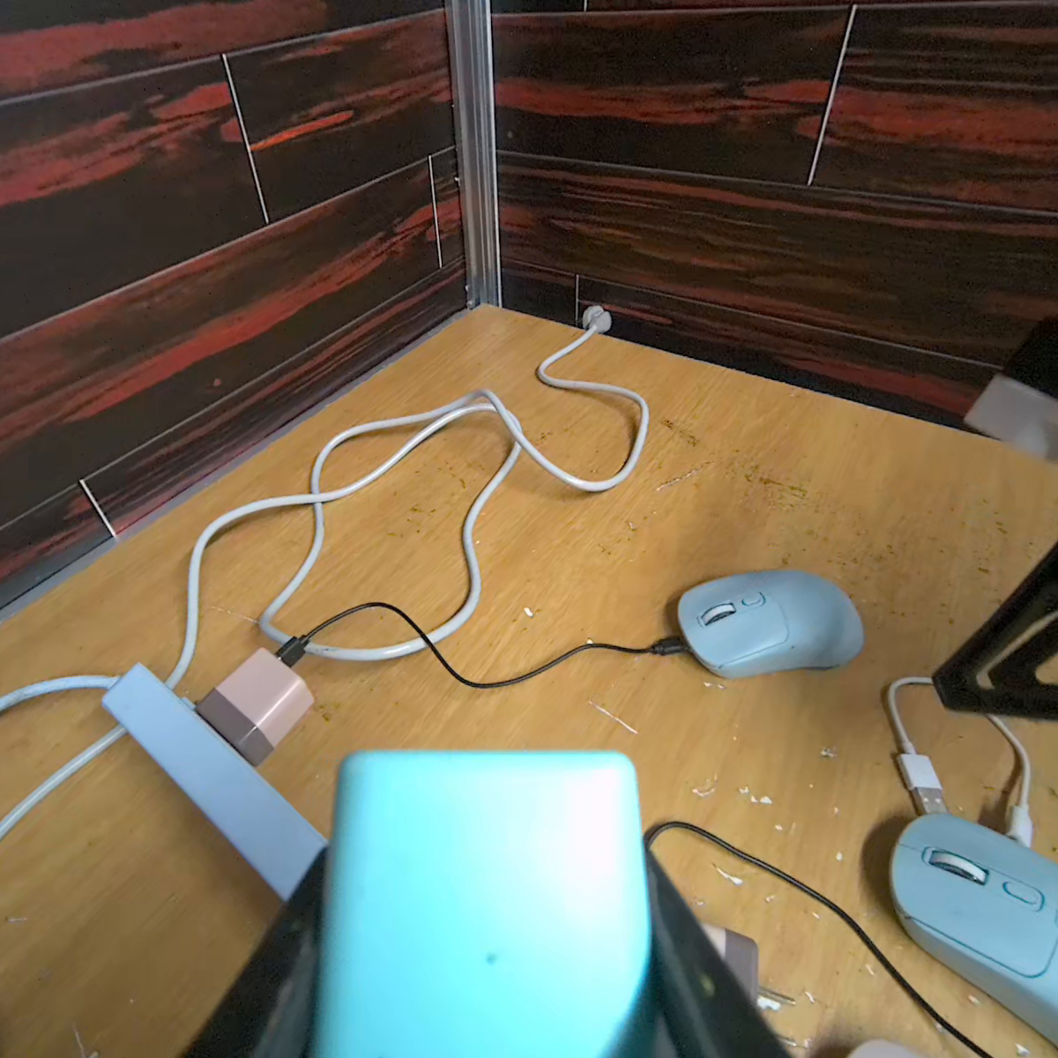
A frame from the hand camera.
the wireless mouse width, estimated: 5.5 centimetres
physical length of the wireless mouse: 9.8 centimetres
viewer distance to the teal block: 6.7 centimetres
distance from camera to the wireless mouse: 33.5 centimetres
